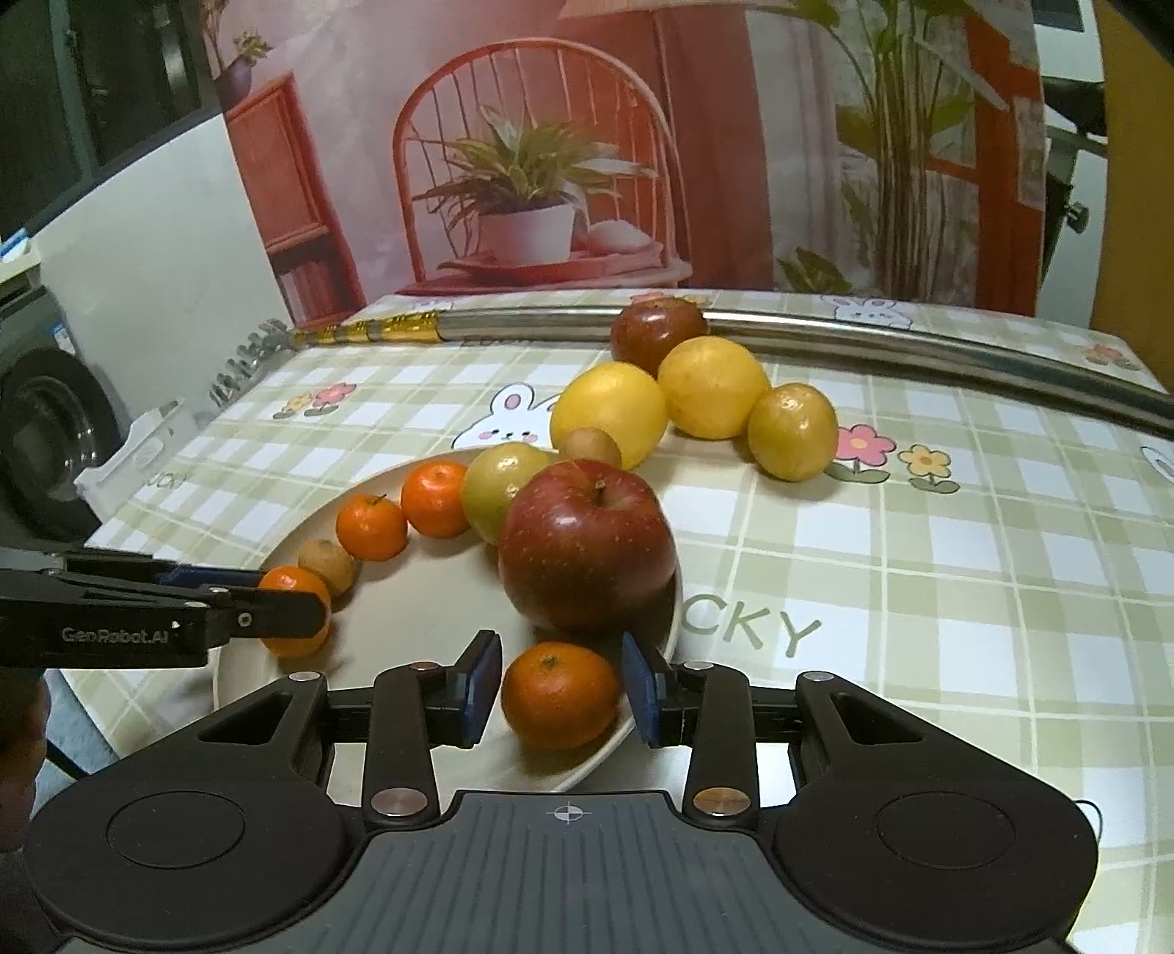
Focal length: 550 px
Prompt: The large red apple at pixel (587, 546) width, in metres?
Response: The real width of the large red apple at pixel (587, 546) is roughly 0.059 metres.

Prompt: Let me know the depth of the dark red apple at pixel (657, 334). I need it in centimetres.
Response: The camera is separated from the dark red apple at pixel (657, 334) by 30.6 centimetres.

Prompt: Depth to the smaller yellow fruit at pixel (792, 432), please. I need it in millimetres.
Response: From where the picture was taken, the smaller yellow fruit at pixel (792, 432) is about 239 millimetres away.

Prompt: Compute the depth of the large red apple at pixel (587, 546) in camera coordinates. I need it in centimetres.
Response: The camera sees the large red apple at pixel (587, 546) at a depth of 17.2 centimetres.

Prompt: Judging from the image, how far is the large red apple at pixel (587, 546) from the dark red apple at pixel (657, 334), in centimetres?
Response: distance from the large red apple at pixel (587, 546) to the dark red apple at pixel (657, 334) is roughly 18.2 centimetres

